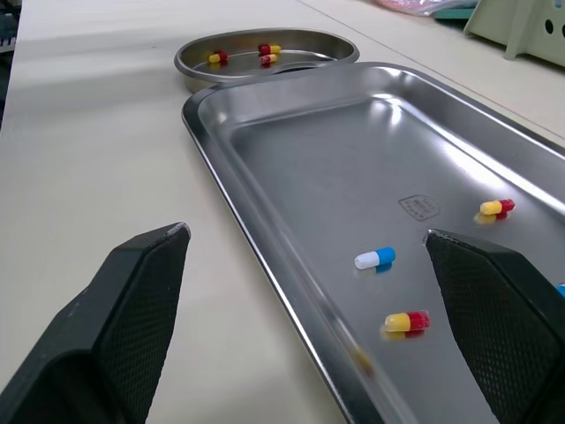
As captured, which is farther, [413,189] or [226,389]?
[413,189]

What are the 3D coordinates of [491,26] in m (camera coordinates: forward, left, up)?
(0.399, -0.244, 0.221)

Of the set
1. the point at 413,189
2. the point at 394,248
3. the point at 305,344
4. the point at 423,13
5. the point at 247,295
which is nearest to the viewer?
the point at 305,344

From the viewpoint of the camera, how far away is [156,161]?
0.22m

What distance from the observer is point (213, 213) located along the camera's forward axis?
0.19 metres

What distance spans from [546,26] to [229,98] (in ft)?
1.14

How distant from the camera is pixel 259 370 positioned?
131 mm

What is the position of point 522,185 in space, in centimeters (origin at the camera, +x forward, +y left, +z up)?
(22.3, -15.6, 1.9)

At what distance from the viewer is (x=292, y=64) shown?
328 mm

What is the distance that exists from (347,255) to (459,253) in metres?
0.10

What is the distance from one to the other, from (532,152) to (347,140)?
0.12 meters

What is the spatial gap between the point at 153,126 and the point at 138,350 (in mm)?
219

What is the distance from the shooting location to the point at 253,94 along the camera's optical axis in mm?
265

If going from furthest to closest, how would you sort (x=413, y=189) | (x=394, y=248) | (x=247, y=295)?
(x=413, y=189) → (x=394, y=248) → (x=247, y=295)

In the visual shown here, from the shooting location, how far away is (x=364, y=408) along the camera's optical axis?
0.10 meters

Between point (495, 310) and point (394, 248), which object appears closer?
point (495, 310)

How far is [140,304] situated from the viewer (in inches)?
2.60

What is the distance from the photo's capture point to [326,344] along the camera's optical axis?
0.12m

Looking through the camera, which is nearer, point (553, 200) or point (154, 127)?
point (553, 200)

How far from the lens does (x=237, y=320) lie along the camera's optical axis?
146 mm

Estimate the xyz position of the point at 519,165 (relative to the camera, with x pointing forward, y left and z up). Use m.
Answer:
(0.225, -0.156, 0.032)

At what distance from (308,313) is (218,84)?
0.704ft
